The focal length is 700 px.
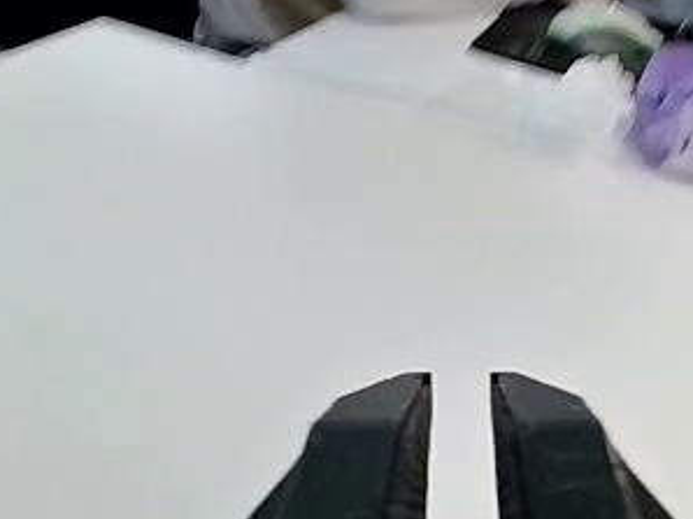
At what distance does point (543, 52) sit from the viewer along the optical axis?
663mm

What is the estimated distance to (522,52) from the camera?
0.657 metres

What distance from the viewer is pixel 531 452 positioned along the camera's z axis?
6.6 cm

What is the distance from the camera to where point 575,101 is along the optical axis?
53.5 cm

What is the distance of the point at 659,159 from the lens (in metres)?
0.492

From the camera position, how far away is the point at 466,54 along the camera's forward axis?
639 millimetres

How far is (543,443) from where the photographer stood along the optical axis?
6.8 centimetres
